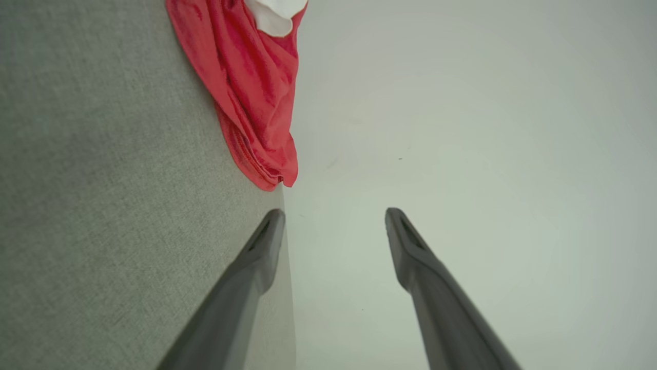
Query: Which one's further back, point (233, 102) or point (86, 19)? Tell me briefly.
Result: Comparing how far point (233, 102) and point (86, 19) are from the camera, the farther is point (233, 102).
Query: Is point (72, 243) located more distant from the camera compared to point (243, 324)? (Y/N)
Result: Y
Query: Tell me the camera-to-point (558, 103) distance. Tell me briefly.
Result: Point (558, 103) lies at roughly 48.0cm from the camera.
